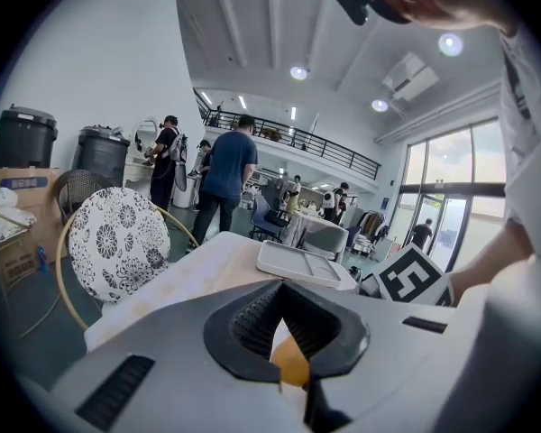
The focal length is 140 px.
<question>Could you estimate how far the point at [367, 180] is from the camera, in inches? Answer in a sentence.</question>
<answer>The depth of the point at [367, 180] is 170.8 inches.</answer>
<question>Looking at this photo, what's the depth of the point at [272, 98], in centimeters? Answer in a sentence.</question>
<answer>The point at [272, 98] has a depth from the camera of 405.6 centimeters.</answer>
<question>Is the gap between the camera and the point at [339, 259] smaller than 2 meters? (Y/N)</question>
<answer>Y.</answer>
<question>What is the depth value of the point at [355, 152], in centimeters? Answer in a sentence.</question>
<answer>The camera is separated from the point at [355, 152] by 427.9 centimeters.</answer>
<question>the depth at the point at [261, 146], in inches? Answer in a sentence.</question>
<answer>The depth of the point at [261, 146] is 177.3 inches.</answer>
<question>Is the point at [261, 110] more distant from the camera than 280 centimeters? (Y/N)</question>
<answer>Y.</answer>
